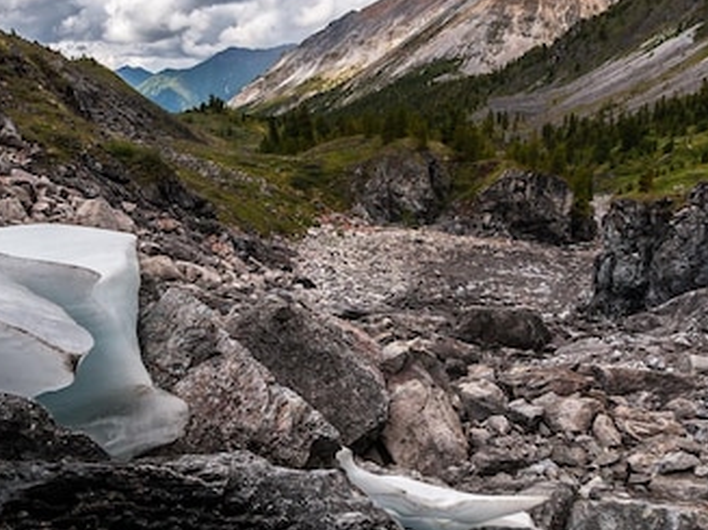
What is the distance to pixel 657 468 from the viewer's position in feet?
23.8

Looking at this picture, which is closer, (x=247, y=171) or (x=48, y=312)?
(x=48, y=312)

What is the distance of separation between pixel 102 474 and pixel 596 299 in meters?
27.9

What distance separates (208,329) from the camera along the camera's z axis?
5.06 meters

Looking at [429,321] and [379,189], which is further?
[379,189]

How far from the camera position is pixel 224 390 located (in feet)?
15.6

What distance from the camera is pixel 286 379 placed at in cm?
591

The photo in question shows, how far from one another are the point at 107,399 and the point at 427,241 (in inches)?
1582

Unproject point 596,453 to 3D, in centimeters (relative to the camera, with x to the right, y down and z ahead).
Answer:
(260, 208, 774)

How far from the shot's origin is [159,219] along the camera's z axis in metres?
20.4

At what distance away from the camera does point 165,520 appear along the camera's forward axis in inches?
110

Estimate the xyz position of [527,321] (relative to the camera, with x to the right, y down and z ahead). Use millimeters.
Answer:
(3712, 1258, 15308)

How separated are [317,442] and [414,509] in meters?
0.81

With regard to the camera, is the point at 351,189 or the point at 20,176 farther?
the point at 351,189

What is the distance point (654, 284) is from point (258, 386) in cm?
2344

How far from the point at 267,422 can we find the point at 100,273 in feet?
5.38

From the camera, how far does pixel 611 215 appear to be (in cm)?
2837

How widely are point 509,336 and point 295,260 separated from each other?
1578 centimetres

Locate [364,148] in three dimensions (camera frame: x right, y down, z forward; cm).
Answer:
(65, -1042, 5869)

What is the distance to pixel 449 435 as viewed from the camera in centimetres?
703

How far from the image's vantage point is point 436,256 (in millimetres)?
39258

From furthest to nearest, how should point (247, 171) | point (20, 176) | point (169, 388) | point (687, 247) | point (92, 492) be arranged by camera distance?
1. point (247, 171)
2. point (687, 247)
3. point (20, 176)
4. point (169, 388)
5. point (92, 492)

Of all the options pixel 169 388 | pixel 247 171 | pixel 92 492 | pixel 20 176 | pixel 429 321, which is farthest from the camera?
pixel 247 171
